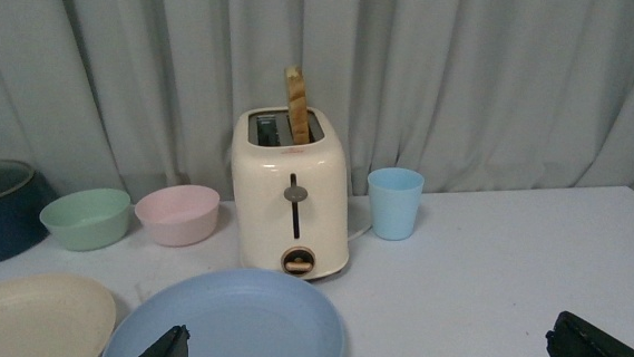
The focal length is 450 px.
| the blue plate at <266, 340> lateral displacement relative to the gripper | Left by 6 cm. |
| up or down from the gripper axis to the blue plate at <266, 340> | Down. |
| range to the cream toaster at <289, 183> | 47 cm. |
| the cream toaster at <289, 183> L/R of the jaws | Left. |
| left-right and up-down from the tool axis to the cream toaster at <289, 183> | Left by 4 cm, then down by 12 cm. |
